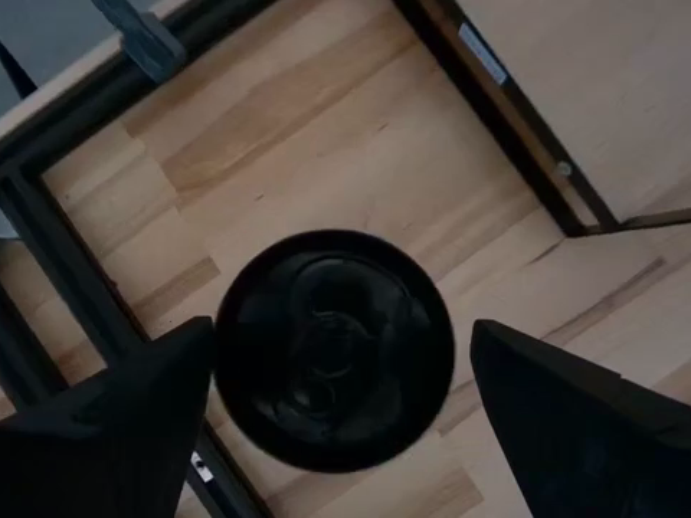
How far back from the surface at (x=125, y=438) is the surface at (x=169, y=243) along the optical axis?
0.198 m.
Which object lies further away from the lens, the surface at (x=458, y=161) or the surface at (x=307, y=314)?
The surface at (x=458, y=161).
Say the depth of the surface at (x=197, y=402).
0.089 m.
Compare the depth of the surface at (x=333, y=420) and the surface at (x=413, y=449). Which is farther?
The surface at (x=413, y=449).
